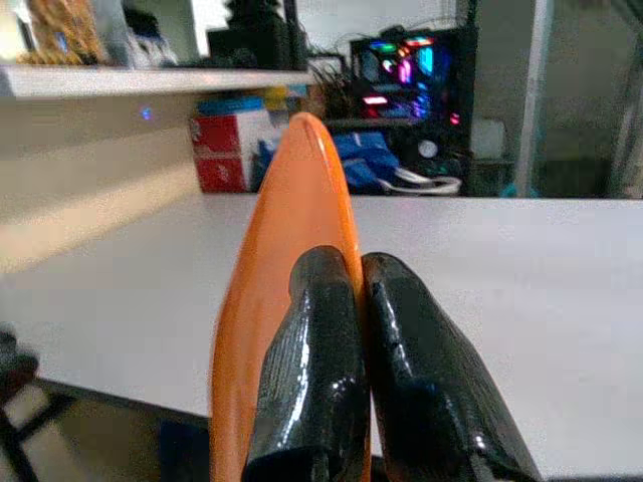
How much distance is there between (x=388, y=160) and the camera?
1015 millimetres

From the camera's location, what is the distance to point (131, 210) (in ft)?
3.079

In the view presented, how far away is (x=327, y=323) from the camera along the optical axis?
0.066m

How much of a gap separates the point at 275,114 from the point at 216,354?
3.553 ft

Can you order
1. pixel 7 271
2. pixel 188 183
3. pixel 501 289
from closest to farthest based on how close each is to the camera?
pixel 501 289 → pixel 7 271 → pixel 188 183

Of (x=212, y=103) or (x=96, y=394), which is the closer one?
(x=96, y=394)

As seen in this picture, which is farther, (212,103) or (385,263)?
(212,103)

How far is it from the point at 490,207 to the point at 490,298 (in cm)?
39.5

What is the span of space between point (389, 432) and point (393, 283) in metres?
0.026

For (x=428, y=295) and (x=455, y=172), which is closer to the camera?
(x=428, y=295)

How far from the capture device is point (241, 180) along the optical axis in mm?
1104

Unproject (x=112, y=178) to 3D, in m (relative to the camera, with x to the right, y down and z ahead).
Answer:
(-0.462, -0.129, 0.892)

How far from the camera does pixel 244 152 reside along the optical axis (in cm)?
109.2

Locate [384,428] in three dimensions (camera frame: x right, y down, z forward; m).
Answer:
(0.010, 0.031, 0.065)

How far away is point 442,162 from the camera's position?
3.732 ft

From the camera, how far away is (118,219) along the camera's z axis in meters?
0.910

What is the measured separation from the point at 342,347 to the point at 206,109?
1145mm

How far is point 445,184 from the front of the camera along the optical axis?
0.985 meters

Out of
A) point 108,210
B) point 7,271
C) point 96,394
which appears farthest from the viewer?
point 108,210

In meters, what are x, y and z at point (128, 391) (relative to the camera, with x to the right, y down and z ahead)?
(-0.182, 0.146, 0.380)

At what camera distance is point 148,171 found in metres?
0.980

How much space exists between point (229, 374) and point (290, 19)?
127.7cm

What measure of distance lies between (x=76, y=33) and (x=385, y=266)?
86.5 centimetres
